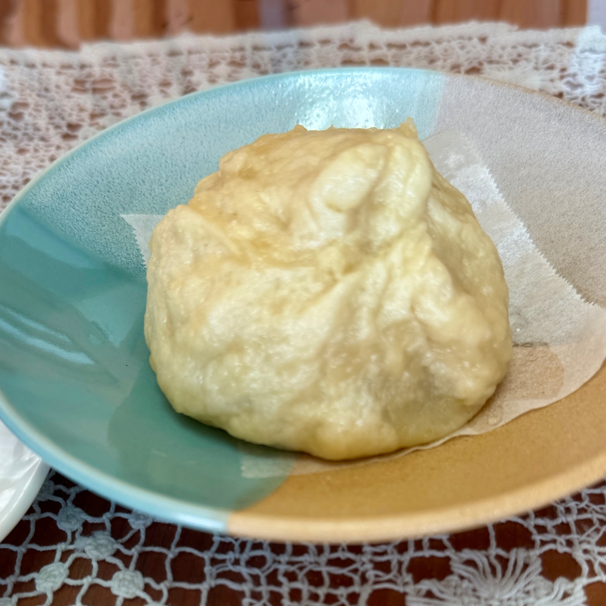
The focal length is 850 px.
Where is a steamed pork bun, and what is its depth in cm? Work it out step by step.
Position in the image: (328, 295)
Opposite edges: (148, 276), (505, 316)
Size in the image = sqrt((505 - 148)^2 + (316 - 276)^2) = 359 px
Physical size: about 9.5 cm
Distance = focal length * physical size / size in the image = 850 * 9.5 / 359 = 22.5 cm
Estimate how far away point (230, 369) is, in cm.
22.3
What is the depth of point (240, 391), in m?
0.221
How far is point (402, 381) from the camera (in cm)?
22.5
